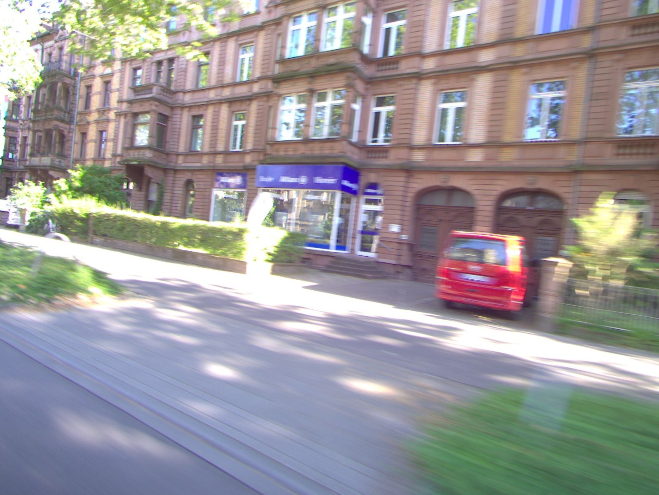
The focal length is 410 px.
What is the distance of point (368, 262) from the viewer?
16.9 m

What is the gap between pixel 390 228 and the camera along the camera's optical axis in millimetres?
17176

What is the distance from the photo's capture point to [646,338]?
7337 millimetres

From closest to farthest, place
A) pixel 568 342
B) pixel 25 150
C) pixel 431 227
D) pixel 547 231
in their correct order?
1. pixel 568 342
2. pixel 547 231
3. pixel 431 227
4. pixel 25 150

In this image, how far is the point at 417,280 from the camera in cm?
1719

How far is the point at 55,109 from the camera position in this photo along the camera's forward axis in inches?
1299

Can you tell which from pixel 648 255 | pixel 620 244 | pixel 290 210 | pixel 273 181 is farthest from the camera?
pixel 290 210

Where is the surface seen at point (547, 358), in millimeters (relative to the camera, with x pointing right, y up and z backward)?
(3467, -1689, -6197)

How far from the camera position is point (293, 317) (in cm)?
741

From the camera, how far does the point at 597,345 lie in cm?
739

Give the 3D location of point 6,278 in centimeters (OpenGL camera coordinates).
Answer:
(-512, -48, -682)

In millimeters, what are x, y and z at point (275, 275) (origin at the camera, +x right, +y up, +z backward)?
(-1782, -894, -13663)

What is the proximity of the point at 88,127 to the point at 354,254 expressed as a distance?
25.9m

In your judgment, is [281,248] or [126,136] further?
[126,136]

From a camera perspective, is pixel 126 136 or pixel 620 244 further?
pixel 126 136

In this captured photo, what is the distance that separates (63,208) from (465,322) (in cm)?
2012

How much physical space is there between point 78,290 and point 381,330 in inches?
204

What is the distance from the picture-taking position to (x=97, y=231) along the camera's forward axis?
750 inches

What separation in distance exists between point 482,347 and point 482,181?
10.3 m

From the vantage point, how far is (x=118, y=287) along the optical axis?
8.18 meters

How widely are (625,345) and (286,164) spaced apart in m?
14.7

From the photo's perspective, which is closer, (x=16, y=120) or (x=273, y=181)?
(x=273, y=181)

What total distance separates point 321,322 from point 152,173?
22174 mm
